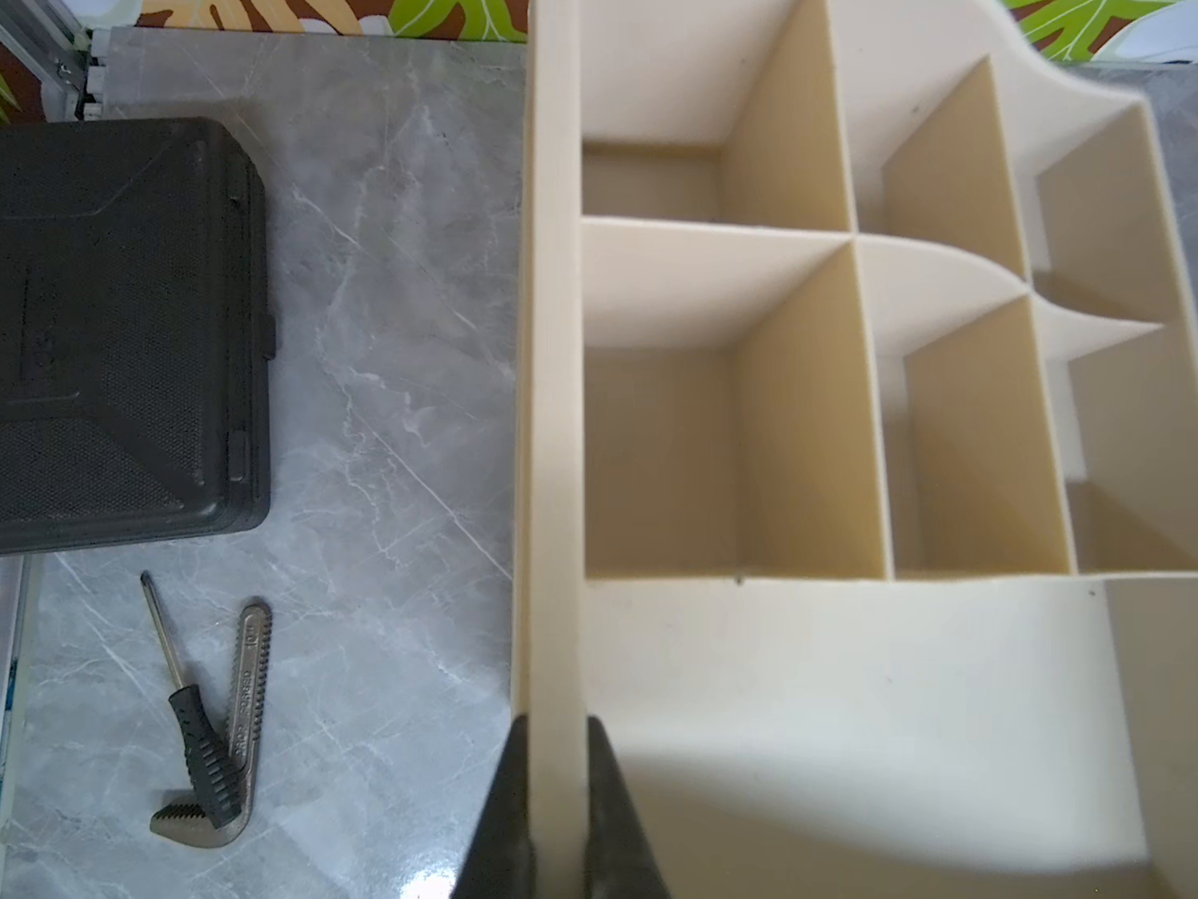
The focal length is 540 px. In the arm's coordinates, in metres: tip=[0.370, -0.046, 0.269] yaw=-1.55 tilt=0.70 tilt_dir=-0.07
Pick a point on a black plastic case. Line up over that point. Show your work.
Black plastic case: pixel (78, 429)
Where the gripper would land: (520, 626)
Error right in the image ≈ -0.235 m
Error up in the image ≈ 0.100 m
Image right, in the arm's axes = (cos(yaw), sin(yaw)) = (cos(-1.55), sin(-1.55)) = (0.021, -1.000)
Image up, in the arm's axes = (-sin(yaw), cos(yaw)) = (1.000, 0.021)
Move = error right × image right + error up × image up = -0.235 × (0.021, -1.000) + 0.100 × (1.000, 0.021) = (0.095, 0.237) m
Goal = tip + move = (0.370, -0.046) + (0.095, 0.237) = (0.465, 0.191) m
Length of the move = √(0.095² + 0.237²) = 0.255 m
Lined up before moving (within 0.02 m)? 0.255 ≥ 0.02, so no
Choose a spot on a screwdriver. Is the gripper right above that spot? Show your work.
Screwdriver: pixel (212, 769)
Where the gripper would land: (520, 626)
Error right in the image ≈ -0.170 m
Error up in the image ≈ -0.068 m
Image right, in the arm's axes = (cos(yaw), sin(yaw)) = (cos(-1.55), sin(-1.55)) = (0.021, -1.000)
Image up, in the arm's axes = (-sin(yaw), cos(yaw)) = (1.000, 0.021)
Move = error right × image right + error up × image up = -0.170 × (0.021, -1.000) + (-0.068) × (1.000, 0.021) = (-0.072, 0.169) m
Goal = tip + move = (0.370, -0.046) + (-0.072, 0.169) = (0.298, 0.123) m
Length of the move = √((-0.072)² + 0.169²) = 0.184 m
Lined up (within 0.02 m)? 0.184 ≥ 0.02, so no
